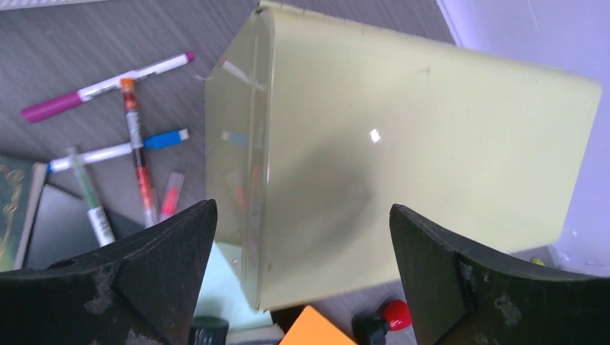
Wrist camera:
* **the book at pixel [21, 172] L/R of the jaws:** left
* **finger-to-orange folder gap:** 10 inches
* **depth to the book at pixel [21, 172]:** 9 inches
